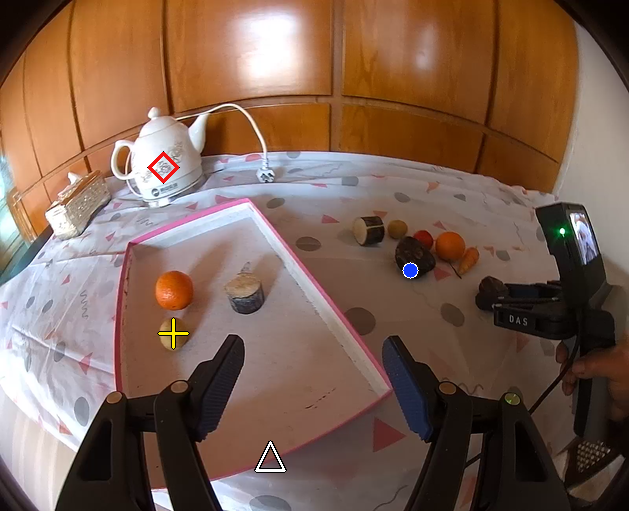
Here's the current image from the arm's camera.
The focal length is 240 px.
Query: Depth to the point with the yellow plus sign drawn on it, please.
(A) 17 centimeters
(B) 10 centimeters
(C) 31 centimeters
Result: A
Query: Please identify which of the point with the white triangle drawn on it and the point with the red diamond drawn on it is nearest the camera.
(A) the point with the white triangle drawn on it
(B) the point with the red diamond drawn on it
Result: A
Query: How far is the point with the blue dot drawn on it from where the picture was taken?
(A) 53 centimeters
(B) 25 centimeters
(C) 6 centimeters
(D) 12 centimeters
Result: B
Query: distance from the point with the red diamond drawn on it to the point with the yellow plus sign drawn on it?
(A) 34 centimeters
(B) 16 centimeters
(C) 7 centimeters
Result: A
